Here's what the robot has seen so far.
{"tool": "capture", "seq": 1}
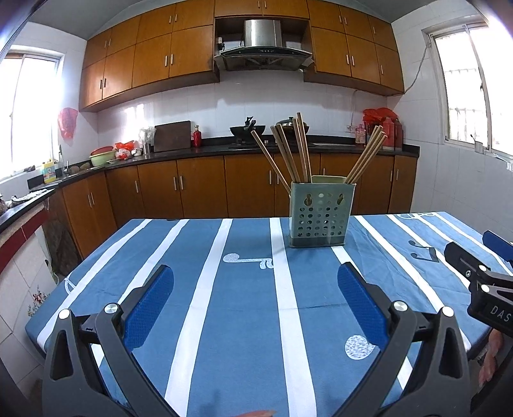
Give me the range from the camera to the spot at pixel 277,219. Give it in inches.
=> 21.6 in
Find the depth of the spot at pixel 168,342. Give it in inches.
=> 7.5 in
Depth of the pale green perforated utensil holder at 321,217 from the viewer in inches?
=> 15.1 in
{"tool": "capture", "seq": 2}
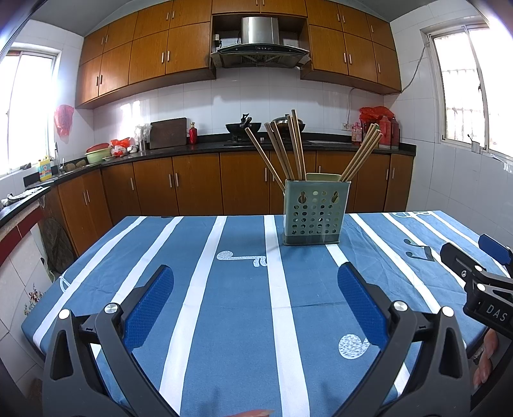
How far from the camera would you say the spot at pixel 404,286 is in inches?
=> 10.0 in
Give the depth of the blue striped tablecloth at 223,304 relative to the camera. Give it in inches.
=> 10.3 in
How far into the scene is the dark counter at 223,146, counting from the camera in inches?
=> 57.8 in
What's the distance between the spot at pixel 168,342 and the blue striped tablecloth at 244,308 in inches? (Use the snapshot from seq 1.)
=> 4.7 in
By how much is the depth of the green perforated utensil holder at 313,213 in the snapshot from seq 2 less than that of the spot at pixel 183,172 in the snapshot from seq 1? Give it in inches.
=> 41.9 in
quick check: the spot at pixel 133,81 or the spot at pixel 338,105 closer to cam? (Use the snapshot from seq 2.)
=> the spot at pixel 133,81
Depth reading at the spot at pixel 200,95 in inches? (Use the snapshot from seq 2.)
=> 68.0 in
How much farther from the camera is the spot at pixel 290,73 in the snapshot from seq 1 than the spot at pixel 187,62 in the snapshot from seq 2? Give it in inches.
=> 16.4 in
